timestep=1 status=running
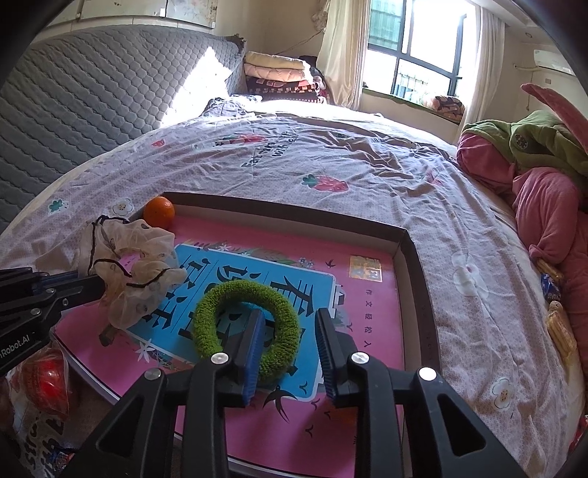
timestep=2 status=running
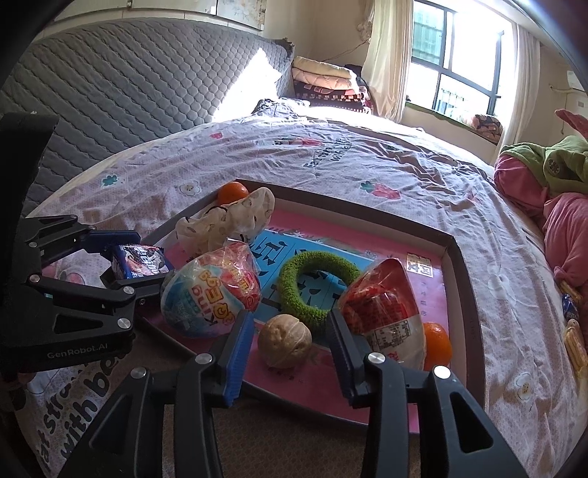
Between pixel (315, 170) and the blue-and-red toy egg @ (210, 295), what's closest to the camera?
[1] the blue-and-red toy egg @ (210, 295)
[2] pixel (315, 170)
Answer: [1] the blue-and-red toy egg @ (210, 295)
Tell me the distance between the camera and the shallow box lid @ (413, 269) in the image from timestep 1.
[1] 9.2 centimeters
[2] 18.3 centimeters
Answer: [2] 18.3 centimeters
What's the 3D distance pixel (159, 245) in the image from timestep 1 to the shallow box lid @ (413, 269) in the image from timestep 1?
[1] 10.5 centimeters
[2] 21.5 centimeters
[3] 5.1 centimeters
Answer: [2] 21.5 centimeters
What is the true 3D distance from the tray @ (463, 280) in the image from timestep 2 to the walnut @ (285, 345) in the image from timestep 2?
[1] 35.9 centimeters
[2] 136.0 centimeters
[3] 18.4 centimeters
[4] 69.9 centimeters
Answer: [3] 18.4 centimeters
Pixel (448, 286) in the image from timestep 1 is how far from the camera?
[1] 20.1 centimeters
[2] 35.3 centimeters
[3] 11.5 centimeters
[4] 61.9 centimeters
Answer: [1] 20.1 centimeters
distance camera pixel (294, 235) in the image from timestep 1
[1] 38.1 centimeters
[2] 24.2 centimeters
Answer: [2] 24.2 centimeters
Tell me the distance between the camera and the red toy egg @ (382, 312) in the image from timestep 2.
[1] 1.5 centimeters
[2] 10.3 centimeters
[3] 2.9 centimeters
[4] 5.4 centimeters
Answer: [2] 10.3 centimeters
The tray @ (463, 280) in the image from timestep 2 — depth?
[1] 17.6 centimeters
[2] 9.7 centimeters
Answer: [1] 17.6 centimeters
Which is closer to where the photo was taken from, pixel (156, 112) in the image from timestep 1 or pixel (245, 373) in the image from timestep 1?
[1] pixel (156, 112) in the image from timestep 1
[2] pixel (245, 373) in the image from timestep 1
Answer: [2] pixel (245, 373) in the image from timestep 1
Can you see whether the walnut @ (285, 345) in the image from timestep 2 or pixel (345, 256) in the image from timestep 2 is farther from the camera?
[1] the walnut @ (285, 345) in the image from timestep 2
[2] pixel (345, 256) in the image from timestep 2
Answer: [2] pixel (345, 256) in the image from timestep 2
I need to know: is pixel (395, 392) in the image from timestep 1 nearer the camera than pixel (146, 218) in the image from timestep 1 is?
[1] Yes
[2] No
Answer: [1] Yes
